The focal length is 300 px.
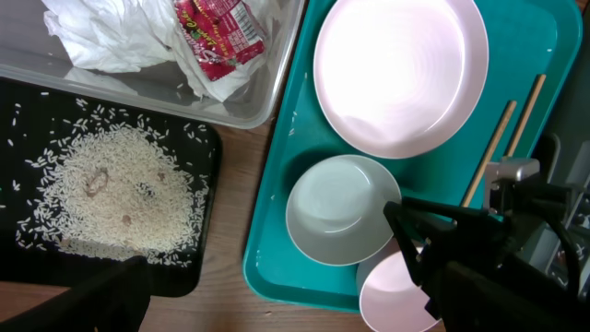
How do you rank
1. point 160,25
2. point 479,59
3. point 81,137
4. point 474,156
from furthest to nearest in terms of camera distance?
1. point 474,156
2. point 479,59
3. point 81,137
4. point 160,25

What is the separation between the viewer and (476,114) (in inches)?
13.67

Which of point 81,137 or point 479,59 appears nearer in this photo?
point 81,137

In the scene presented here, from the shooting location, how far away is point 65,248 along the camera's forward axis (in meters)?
0.317

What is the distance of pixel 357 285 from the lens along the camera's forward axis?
13.93 inches

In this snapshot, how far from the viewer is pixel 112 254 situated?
12.80 inches

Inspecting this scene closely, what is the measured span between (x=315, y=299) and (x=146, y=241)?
21.0 centimetres

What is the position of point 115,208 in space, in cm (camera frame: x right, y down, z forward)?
(-18.9, 4.3, 31.2)

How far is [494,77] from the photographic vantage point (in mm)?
339

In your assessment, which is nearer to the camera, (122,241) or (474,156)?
(122,241)

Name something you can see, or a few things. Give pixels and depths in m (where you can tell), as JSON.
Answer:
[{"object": "red-and-white wrapper", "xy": [219, 37], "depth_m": 0.258}, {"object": "clear tub", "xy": [249, 116]}]

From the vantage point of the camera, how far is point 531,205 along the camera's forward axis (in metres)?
0.207

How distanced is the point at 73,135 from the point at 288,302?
293 millimetres

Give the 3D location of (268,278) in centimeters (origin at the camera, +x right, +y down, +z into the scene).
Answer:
(-3.3, 13.5, 36.2)

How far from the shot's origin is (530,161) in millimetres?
211

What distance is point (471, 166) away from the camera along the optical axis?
14.29 inches

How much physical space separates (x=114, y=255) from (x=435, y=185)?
1.240 ft

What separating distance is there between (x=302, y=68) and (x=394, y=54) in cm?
9.9
